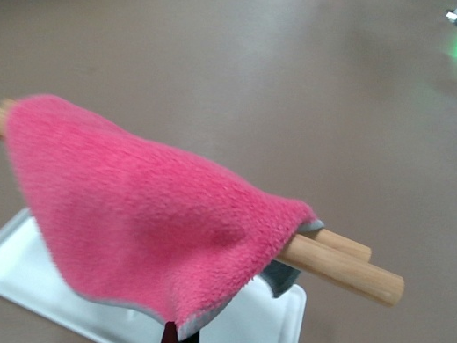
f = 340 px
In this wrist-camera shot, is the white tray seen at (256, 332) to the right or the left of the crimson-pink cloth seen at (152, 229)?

right

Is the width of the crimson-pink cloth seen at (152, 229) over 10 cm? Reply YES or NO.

NO

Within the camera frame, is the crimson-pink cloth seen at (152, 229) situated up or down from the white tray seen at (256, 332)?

up

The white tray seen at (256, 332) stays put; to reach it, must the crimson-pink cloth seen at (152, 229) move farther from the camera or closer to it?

farther

